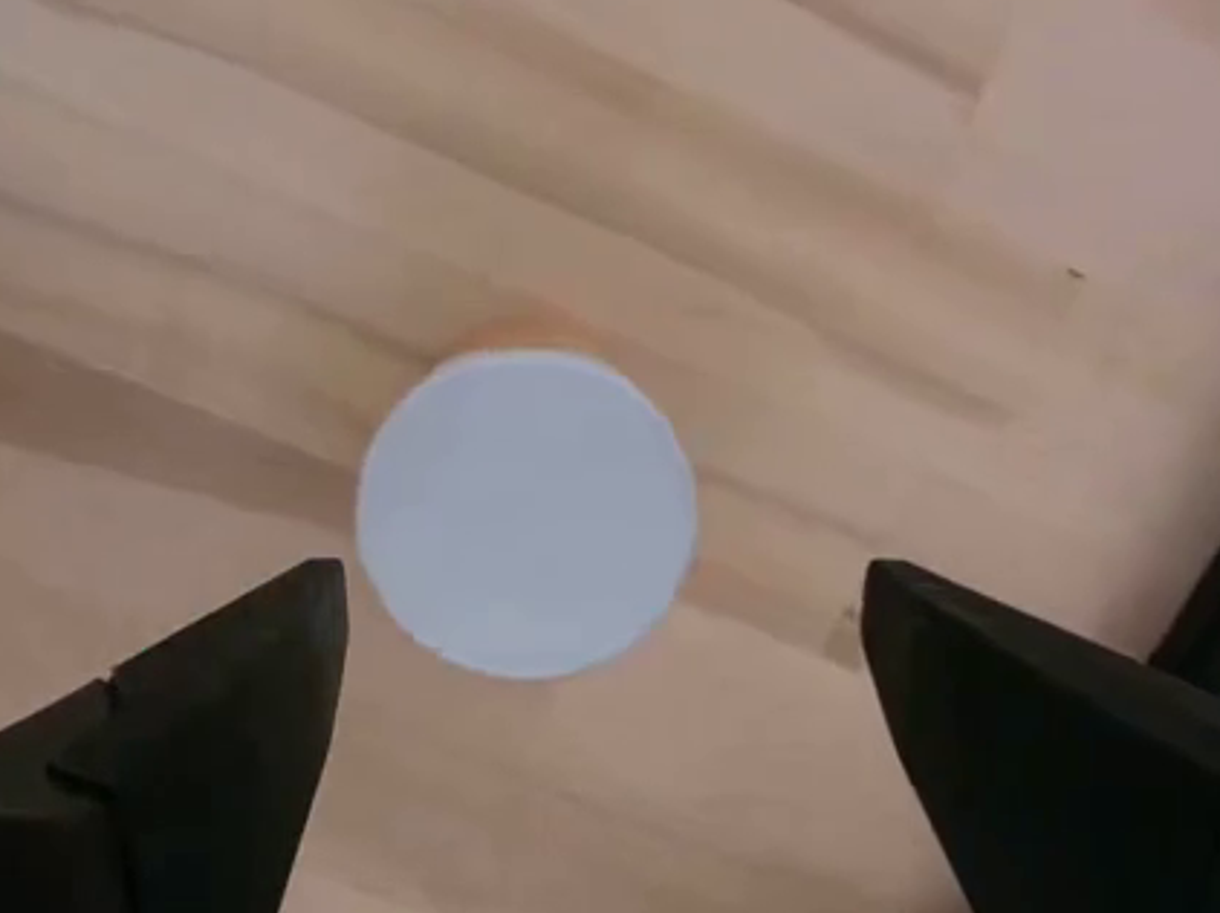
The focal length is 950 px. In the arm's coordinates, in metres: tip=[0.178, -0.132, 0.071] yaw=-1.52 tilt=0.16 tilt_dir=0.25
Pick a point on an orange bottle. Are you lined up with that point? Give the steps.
Orange bottle: pixel (527, 509)
Going straight down, the gripper lands at: (610, 552)
Offset right in the picture ≈ -0.012 m
Offset up in the picture ≈ 0.006 m
Picture right, in the arm's axes = (cos(yaw), sin(yaw)) = (cos(-1.52), sin(-1.52)) = (0.051, -0.999)
Picture up, in the arm's axes = (-sin(yaw), cos(yaw)) = (0.999, 0.051)
Move = offset right · picture right + offset up · picture up = -0.012 · (0.051, -0.999) + 0.006 · (0.999, 0.051) = (0.005, 0.012) m
Goal = tip + move = (0.178, -0.132) + (0.005, 0.012) = (0.183, -0.120) m
Length of the move = √(0.005² + 0.012²) = 0.013 m
Lined up (within 0.02 m)? 0.013 < 0.02, so yes
